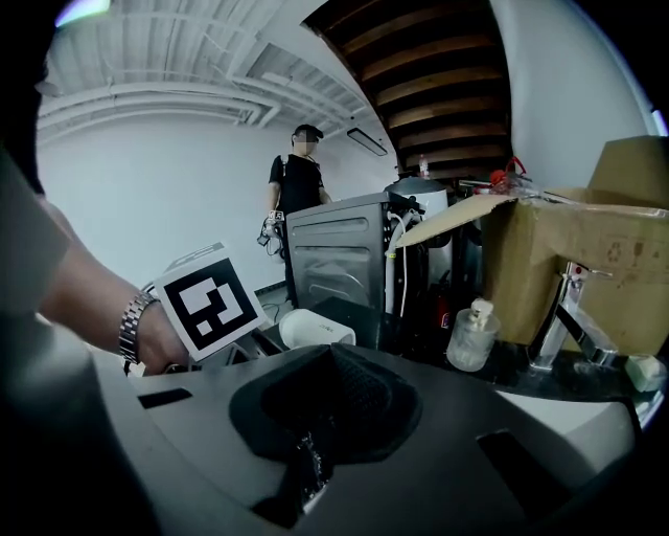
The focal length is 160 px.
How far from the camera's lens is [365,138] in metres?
2.251

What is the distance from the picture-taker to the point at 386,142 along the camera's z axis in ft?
9.595

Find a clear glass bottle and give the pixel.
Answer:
(470, 335)

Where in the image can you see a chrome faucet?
(569, 309)

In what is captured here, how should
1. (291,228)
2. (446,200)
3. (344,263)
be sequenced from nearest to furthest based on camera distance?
(344,263) < (291,228) < (446,200)

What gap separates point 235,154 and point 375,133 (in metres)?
2.715

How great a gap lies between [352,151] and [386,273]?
3.414 m

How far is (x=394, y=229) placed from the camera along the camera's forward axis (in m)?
0.488

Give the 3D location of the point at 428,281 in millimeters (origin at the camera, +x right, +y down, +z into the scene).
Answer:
(629, 106, 952)

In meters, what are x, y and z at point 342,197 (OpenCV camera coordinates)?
(0.169, -1.273, 2.823)

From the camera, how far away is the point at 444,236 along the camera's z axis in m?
0.994

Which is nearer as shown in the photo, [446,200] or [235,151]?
[446,200]

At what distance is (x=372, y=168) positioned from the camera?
3393mm

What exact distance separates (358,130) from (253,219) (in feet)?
6.812

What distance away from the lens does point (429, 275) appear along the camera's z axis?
0.964m

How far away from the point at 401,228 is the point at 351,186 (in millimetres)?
2908

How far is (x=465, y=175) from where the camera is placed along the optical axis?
1.430m

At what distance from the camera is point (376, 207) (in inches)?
17.18

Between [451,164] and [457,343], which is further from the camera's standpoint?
[451,164]
